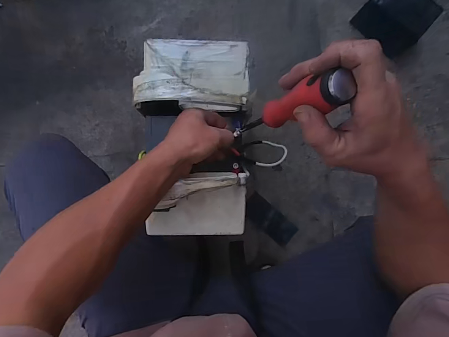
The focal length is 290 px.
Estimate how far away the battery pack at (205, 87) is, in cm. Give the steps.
Edges: (190, 40), (190, 236)
Real span ≈ 27.6 cm
Span in the image = 236 − 40 = 196 px
Depth = focal length × real span / span in the image = 290 × 27.6 / 196 = 40.8 cm
